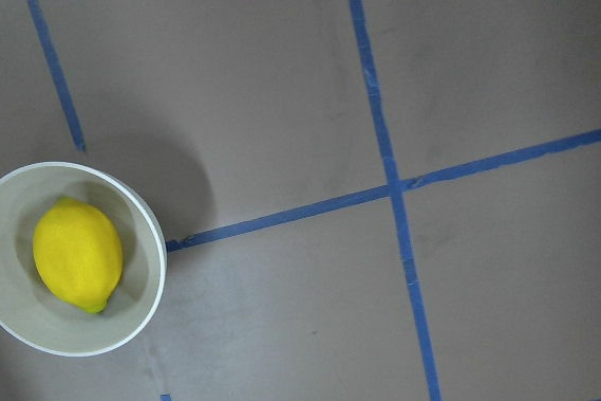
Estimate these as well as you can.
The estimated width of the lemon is 7.3 cm.
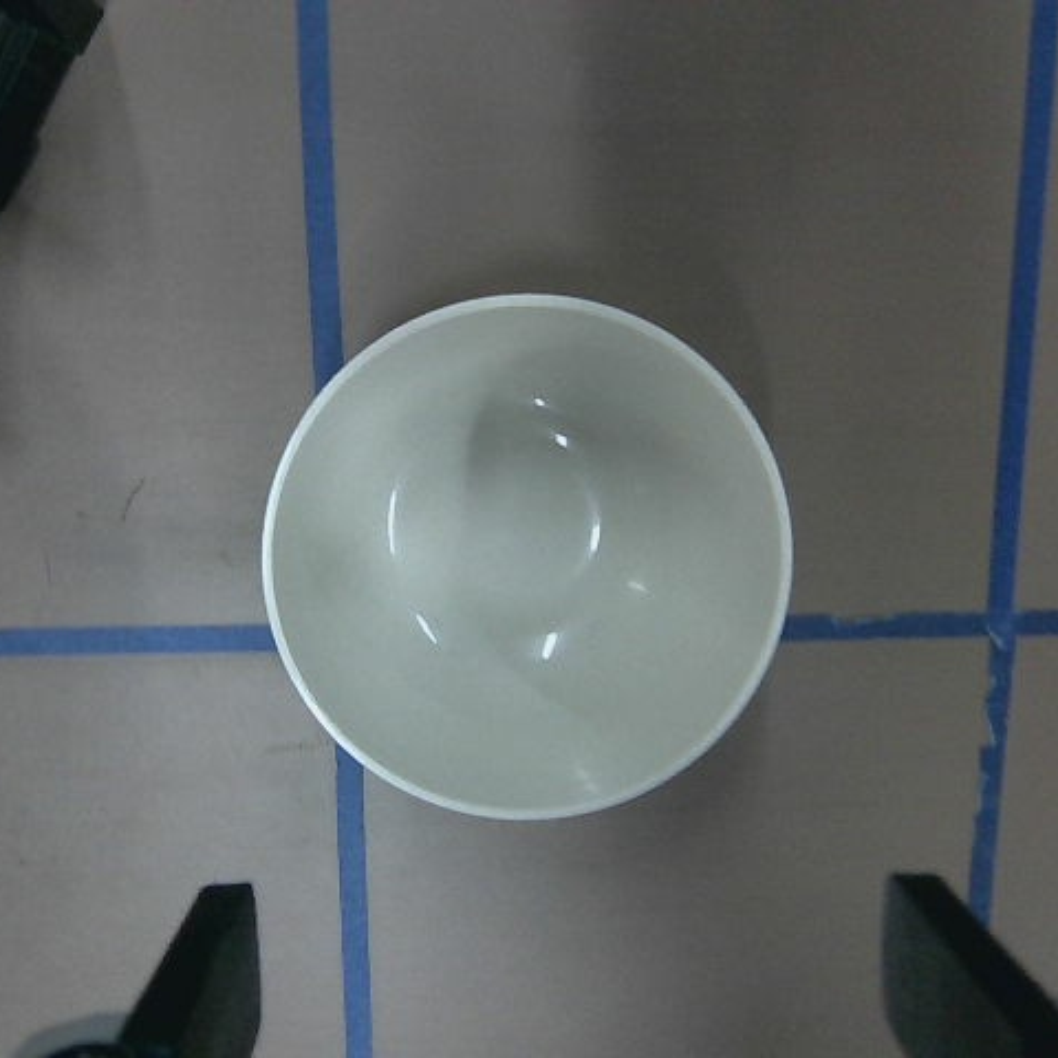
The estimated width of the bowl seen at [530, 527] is 15.0 cm.
